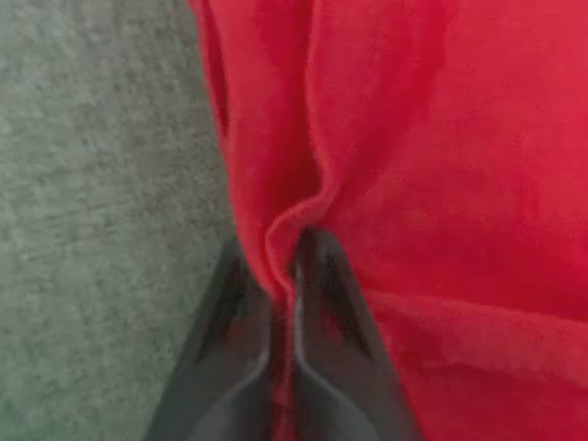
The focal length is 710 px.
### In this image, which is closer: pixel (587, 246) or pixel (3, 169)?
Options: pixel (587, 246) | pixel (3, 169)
pixel (3, 169)

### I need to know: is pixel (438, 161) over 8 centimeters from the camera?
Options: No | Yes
Yes

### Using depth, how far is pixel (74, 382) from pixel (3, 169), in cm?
3 centimeters.

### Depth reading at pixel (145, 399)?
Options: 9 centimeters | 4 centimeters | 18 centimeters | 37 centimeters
9 centimeters

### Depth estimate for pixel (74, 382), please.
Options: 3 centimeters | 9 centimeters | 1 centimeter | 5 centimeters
9 centimeters

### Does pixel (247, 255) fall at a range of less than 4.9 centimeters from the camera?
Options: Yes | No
No

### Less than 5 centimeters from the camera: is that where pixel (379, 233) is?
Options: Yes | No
No

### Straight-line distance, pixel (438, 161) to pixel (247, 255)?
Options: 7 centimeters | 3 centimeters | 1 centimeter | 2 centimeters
3 centimeters

